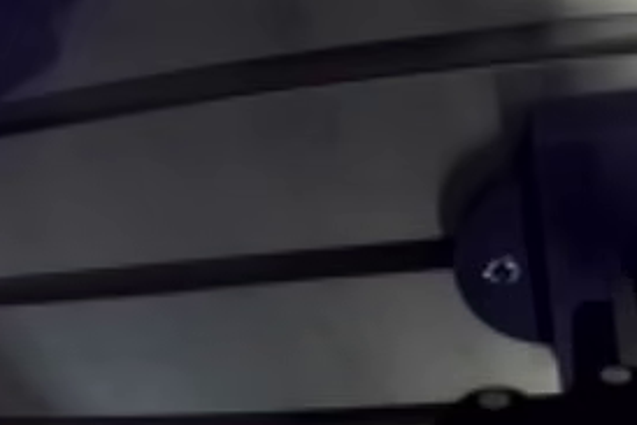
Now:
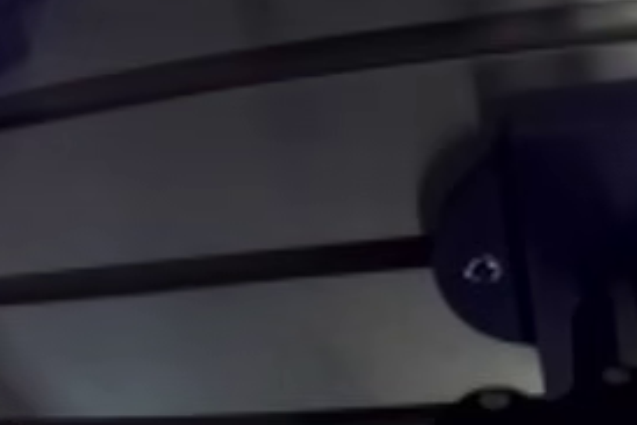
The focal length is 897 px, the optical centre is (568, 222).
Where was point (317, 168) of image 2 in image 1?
[341, 172]
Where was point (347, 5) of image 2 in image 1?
[374, 14]
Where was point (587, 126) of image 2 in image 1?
[606, 133]
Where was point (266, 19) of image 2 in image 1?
[294, 27]
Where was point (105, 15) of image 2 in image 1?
[135, 20]
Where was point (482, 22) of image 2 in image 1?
[503, 32]
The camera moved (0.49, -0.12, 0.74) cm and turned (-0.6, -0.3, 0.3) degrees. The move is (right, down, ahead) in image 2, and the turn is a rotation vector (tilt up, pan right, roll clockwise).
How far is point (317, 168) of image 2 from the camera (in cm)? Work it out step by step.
In image 1: (341, 172)
Lens distortion: too large to triangulate
Depth ≈ 19.7 cm
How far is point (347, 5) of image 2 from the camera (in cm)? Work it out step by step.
In image 1: (374, 14)
Lens distortion: too large to triangulate
Depth ≈ 17.9 cm
